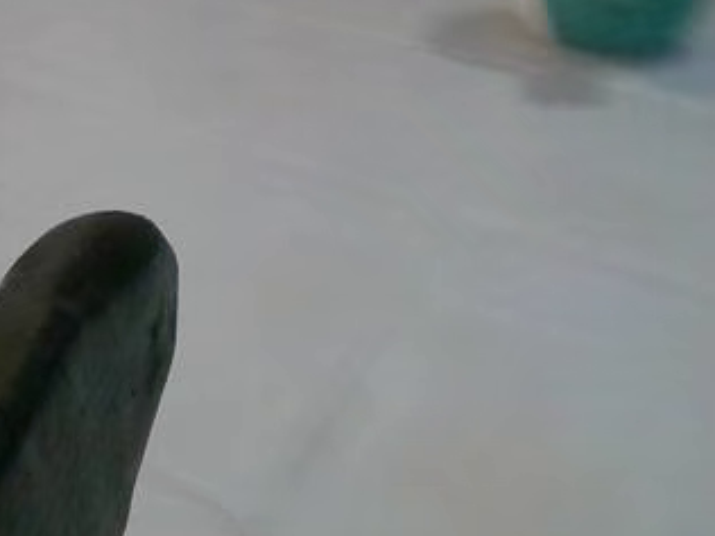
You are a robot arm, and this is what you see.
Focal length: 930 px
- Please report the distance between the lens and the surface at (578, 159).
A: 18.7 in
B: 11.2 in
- B
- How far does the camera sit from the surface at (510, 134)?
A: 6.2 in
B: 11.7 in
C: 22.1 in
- B
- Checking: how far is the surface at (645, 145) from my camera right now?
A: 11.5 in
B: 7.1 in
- A
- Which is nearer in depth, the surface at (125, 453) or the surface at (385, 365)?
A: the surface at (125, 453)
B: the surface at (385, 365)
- A
